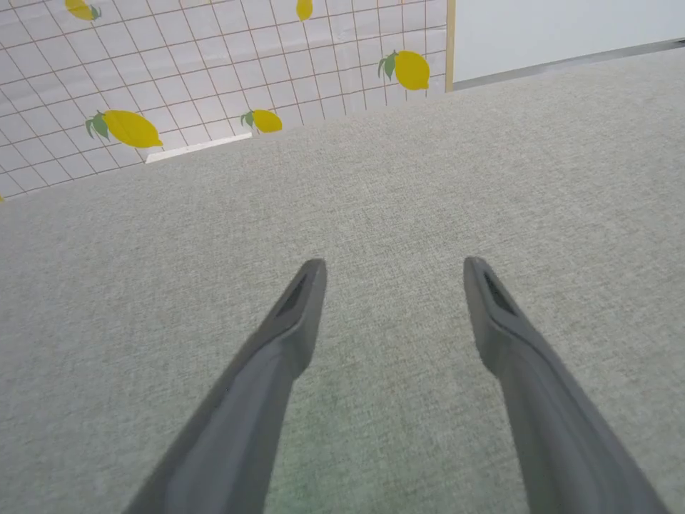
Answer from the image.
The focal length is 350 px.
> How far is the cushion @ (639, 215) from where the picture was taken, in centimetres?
Approximately 15.2 centimetres.
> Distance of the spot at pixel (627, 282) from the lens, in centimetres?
Approximately 12.9 centimetres.
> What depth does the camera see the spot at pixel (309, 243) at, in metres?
Approximately 0.176 metres.
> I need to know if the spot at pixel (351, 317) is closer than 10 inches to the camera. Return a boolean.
True
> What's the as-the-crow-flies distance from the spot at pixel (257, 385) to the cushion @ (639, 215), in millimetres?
Approximately 186 millimetres.
